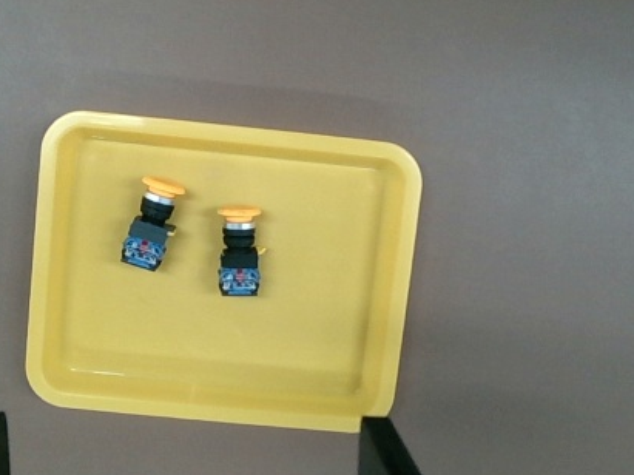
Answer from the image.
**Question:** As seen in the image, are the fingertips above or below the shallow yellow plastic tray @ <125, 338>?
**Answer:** below

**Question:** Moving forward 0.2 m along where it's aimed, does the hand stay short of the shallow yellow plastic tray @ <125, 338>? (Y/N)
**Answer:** Y

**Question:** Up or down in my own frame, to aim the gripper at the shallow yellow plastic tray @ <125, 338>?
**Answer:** down

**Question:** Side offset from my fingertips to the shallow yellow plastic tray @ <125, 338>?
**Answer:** left by 0.084 m

